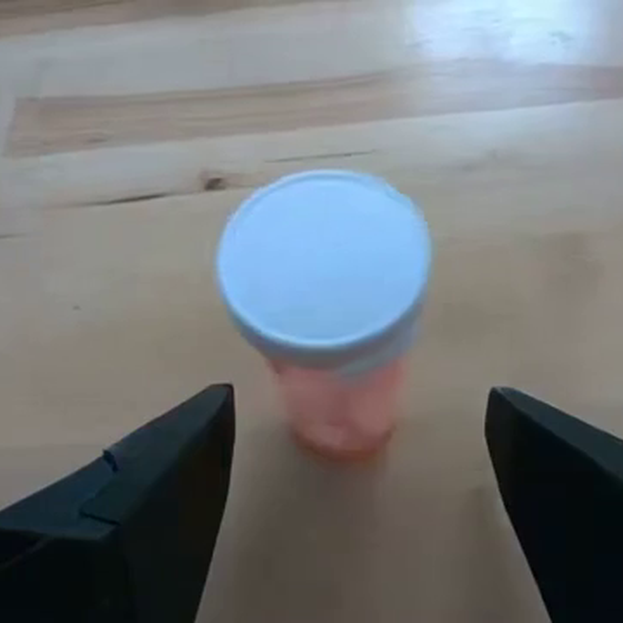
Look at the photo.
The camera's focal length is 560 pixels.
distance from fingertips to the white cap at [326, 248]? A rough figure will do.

5 cm.

